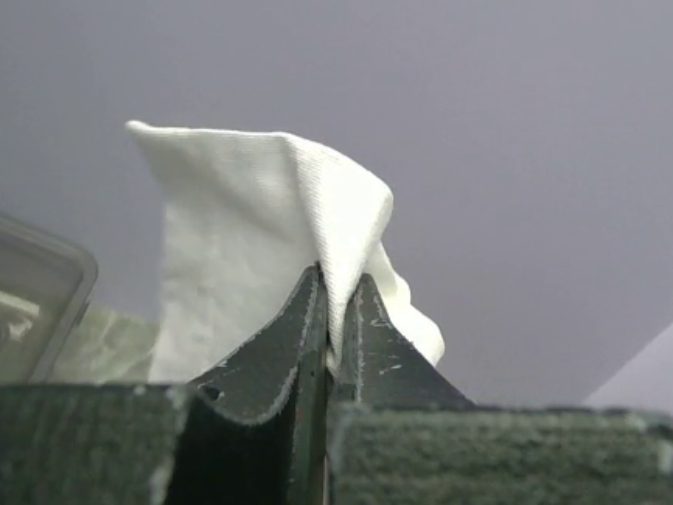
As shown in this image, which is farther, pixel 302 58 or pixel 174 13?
pixel 302 58

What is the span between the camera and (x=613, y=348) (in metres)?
0.982

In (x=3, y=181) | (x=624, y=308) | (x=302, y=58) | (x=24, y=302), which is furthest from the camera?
(x=624, y=308)

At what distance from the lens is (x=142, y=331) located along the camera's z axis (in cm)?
79.6

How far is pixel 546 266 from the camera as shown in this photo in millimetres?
849

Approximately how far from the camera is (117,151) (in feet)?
2.189

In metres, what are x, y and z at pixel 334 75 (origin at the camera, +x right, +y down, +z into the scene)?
(-0.001, -0.189, 0.638)

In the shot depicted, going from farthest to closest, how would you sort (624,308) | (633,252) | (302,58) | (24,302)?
(624,308), (633,252), (24,302), (302,58)

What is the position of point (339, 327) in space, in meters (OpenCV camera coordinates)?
(0.001, 0.013, 0.109)

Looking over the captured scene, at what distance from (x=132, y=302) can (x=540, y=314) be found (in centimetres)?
58.0

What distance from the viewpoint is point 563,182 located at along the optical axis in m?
0.759

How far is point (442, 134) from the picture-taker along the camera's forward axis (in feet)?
2.287

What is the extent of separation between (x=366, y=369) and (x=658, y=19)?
70.5 cm

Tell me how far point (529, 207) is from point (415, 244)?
15.5cm

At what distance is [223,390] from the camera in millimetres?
79

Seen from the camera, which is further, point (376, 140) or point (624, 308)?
point (624, 308)

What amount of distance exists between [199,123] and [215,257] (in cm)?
50.2

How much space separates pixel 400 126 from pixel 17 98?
40.0 centimetres

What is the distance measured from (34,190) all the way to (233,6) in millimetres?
307

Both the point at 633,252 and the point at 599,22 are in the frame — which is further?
the point at 633,252

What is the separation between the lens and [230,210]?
0.182 m

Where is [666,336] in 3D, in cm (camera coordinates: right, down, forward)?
(53.5, 13.7, 96.4)

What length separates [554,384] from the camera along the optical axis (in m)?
1.023
